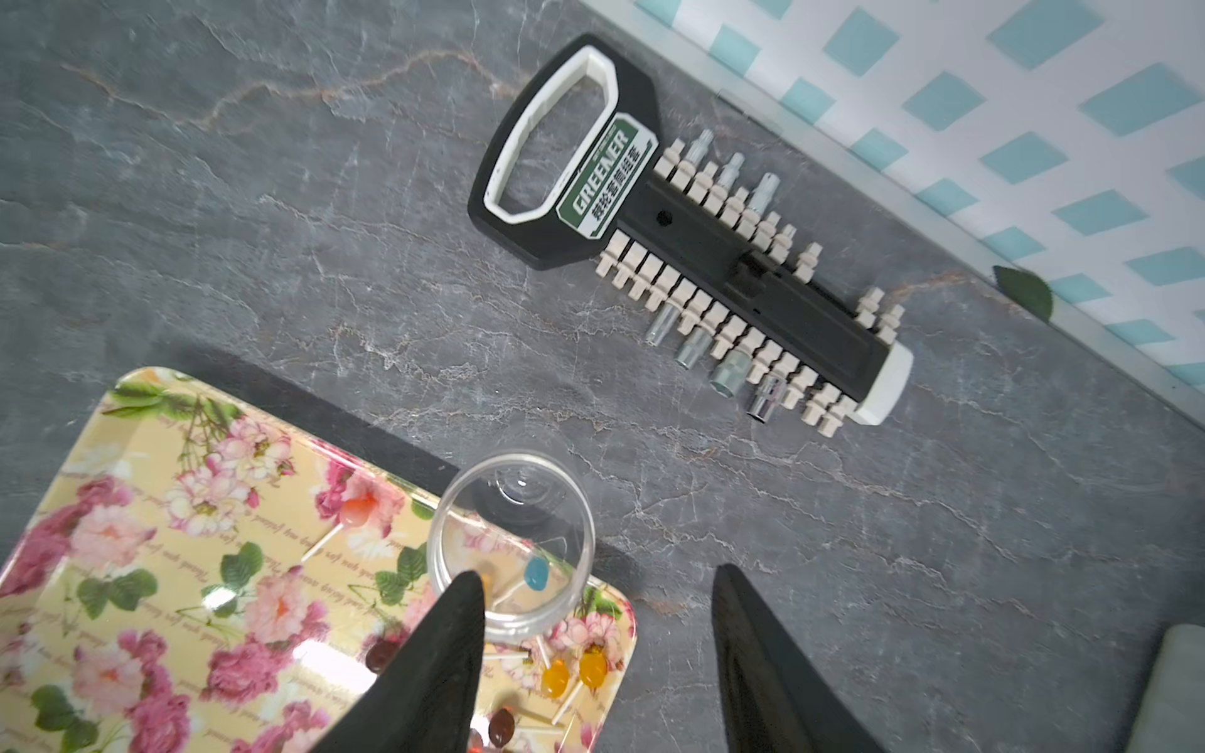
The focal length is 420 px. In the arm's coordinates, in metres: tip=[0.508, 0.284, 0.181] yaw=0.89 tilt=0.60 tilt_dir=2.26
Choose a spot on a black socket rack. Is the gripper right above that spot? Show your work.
Black socket rack: at (685, 261)
Going straight down, the gripper lands at: (558, 492)
Offset right in the image ~ 0.071 m
Offset up in the image ~ 0.127 m
Image right, in the arm's axes = (cos(yaw), sin(yaw)) = (cos(0.89), sin(0.89)) = (0.629, 0.777)
Image up, in the arm's axes = (-sin(yaw), cos(yaw)) = (-0.777, 0.629)
Move = offset right * image right + offset up * image up = 0.071 * (0.629, 0.777) + 0.127 * (-0.777, 0.629) = (-0.054, 0.135) m
New position = tip + move = (0.508, 0.284) + (-0.054, 0.135) = (0.454, 0.419) m
Length of the move = sqrt((-0.054)**2 + 0.135**2) = 0.145 m
Lined up (within 0.02 m)? 0.145 >= 0.02, so no
